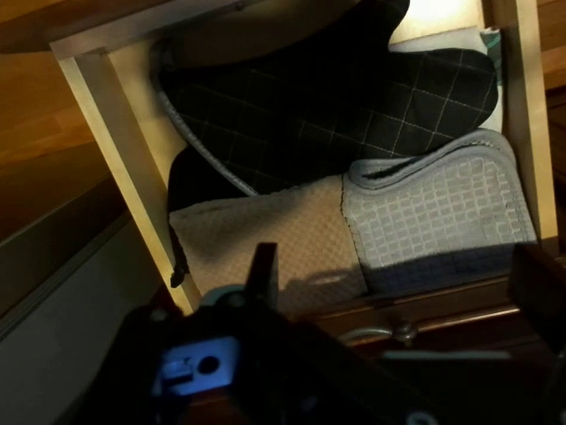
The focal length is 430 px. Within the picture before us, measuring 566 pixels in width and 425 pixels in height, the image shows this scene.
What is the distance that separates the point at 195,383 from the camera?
0.116 m

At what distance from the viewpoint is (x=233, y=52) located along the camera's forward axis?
473 mm

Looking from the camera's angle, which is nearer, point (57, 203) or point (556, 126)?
point (57, 203)

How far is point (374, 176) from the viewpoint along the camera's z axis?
1.534 feet

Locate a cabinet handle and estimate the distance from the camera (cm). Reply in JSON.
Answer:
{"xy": [378, 333], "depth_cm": 36.7}

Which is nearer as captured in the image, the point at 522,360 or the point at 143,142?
the point at 522,360

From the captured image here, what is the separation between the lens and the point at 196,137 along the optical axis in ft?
1.595

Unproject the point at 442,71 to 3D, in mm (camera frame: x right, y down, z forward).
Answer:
(156, -138, 415)

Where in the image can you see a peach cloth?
[280, 238]

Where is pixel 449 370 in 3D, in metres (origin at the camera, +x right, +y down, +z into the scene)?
(0.035, 0.034, 0.090)

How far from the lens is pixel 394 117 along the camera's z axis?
44.4 centimetres

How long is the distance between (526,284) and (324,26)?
0.371 metres

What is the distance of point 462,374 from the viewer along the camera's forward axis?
3.48 inches

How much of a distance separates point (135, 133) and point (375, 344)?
352mm

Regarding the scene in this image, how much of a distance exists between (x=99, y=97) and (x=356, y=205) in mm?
293

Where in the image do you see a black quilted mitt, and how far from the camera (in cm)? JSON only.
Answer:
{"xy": [331, 106], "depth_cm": 45.5}

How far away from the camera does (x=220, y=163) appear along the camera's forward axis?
49.1 centimetres

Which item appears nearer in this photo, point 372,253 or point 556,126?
point 372,253

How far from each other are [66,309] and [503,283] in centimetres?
47.4

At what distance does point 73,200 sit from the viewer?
561mm

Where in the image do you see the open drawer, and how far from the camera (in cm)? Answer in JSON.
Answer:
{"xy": [536, 147], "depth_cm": 41.3}
